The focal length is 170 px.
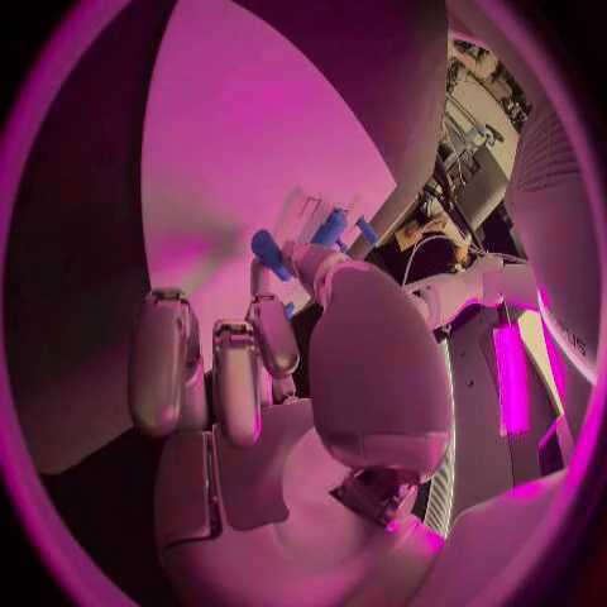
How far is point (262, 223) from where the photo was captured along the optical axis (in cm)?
13.0

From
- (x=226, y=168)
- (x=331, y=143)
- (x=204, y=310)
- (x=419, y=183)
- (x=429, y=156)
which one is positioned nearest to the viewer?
(x=226, y=168)

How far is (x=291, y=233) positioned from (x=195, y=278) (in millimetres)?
87

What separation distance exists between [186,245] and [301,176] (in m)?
0.094

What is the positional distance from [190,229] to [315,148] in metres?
0.098

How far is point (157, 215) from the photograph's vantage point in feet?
0.212

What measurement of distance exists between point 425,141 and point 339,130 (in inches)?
11.05

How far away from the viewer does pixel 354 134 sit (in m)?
0.117

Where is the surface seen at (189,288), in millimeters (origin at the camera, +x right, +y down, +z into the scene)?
(-88, -9, 120)

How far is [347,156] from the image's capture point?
133mm

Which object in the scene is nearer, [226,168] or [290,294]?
[226,168]

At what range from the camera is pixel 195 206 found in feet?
0.260

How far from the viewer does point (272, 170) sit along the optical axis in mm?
99

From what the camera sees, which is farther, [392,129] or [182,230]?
[392,129]

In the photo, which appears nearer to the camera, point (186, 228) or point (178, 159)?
point (178, 159)

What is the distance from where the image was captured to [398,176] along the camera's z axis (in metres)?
0.263

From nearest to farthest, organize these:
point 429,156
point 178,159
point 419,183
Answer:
point 178,159 → point 429,156 → point 419,183

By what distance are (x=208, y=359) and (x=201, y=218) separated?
225mm

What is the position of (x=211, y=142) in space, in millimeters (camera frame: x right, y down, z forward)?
(-42, -61, 61)

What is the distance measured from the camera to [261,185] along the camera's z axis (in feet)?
0.334

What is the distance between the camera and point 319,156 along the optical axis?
114mm

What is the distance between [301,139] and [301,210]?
0.047 meters

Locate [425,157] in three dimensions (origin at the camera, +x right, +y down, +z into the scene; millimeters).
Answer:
(306, -282, 286)
